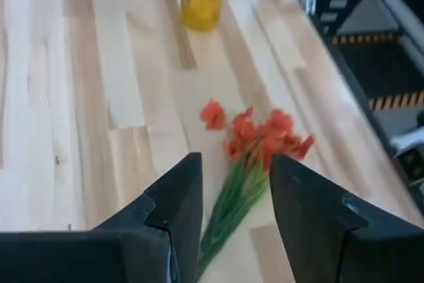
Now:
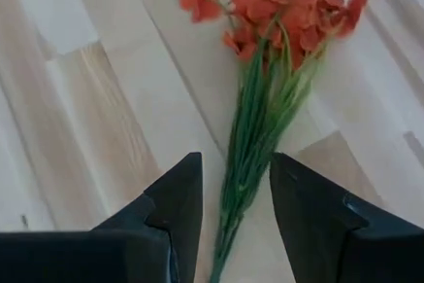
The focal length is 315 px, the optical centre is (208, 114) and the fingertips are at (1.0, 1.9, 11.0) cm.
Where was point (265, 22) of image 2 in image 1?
[250, 141]
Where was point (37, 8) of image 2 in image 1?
[112, 96]
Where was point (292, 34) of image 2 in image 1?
[265, 152]
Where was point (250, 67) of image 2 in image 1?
[236, 165]
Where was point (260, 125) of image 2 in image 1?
[234, 202]
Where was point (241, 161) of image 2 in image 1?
[218, 222]
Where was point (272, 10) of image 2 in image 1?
[255, 134]
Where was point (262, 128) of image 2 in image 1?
[235, 204]
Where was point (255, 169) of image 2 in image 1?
[226, 230]
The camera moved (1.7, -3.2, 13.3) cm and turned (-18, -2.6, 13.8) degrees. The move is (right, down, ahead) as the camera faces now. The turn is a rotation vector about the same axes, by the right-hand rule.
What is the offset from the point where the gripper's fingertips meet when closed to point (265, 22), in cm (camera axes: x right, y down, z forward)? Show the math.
Same point in image 1: (250, 141)
Lens distortion: small
Without the rotation = (250, 141) rotated by (18, 2.6, -13.8) degrees = (259, 28)
Shift in x = 259 - 265 = -6 px, too small to triangulate
Depth by eye ≈ 21.6 cm
Right of the camera = (x - centre x) * depth / focal length = (265 - 208) * 21.6 / 315 = 3.9 cm
Down from the camera = (y - centre y) * depth / focal length = (22 - 114) * 21.6 / 315 = -6.3 cm
Offset = (right, down, depth) - fingertips = (3.9, -6.3, 21.6) - (1.0, 1.9, 11.0) = (2.9, -8.2, 10.6) cm
Is that point where the fingertips would close? no
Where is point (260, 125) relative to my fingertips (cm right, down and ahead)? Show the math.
Same point in image 1: (234, 202)
Lens distortion: small
Without the rotation = (234, 202) rotated by (18, 2.6, -13.8) degrees = (255, 92)
Shift in y = 92 - 125 = -33 px
Pixels from centre = 92 - 114 = -22 px
Depth = (focal length * move down - pixels from centre * move ahead) / shift = (315 * (-3.2) - (-22) * 13.3) / (-33) = (-1008 - (-292.6)) / (-33) = -715.4 / (-33) = 21.7 cm
Right of the camera = (x - centre x) * depth / focal length = (260 - 208) * 21.7 / 315 = 3.6 cm
Down from the camera = (y - centre y) * depth / focal length = (125 - 114) * 21.7 / 315 = 0.8 cm
Offset = (right, down, depth) - fingertips = (3.6, 0.8, 21.7) - (1.0, 1.9, 11.0) = (2.6, -1.1, 10.7) cm
Is that point where the fingertips would close? no
